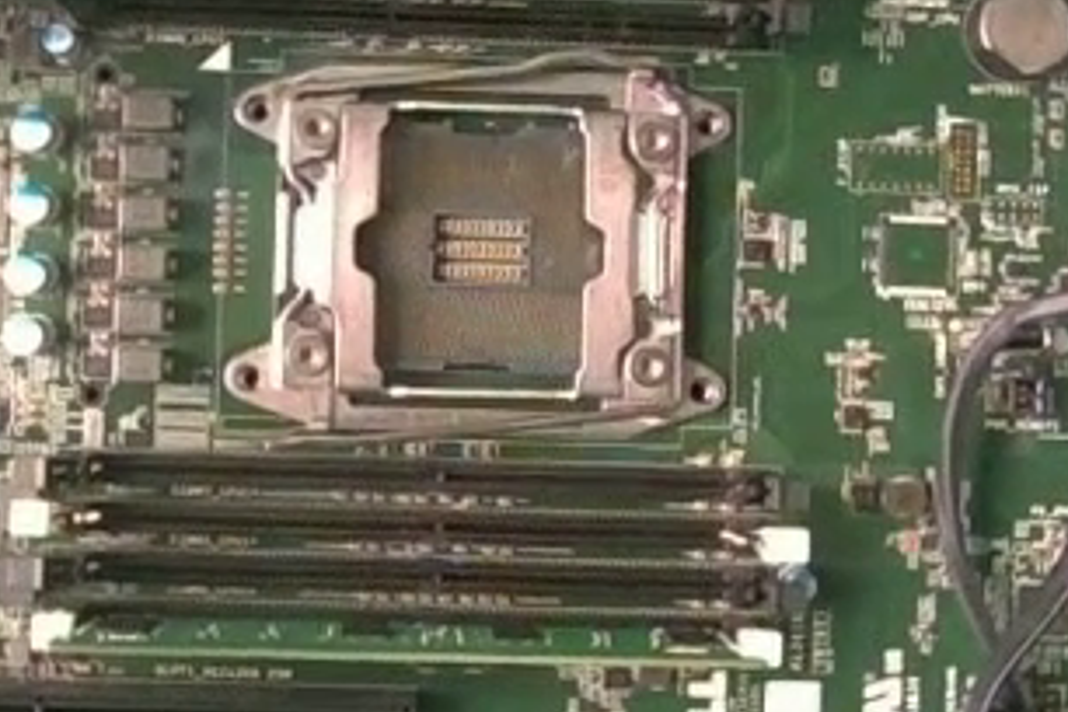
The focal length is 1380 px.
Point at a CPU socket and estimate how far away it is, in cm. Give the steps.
Pixel: (483, 221)
Edge pixels: (277, 249), (685, 249)
Size in the image = 685 − 277 = 408 px
Actual size ≈ 8.5 cm
Distance from the camera = focal length × actual size / size in the image = 1380 × 8.5 / 408 = 28.8 cm
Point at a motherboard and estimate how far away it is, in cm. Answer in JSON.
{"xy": [396, 270], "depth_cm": 28.6}
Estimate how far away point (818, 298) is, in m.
0.291
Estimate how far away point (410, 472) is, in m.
0.285
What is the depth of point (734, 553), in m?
0.285
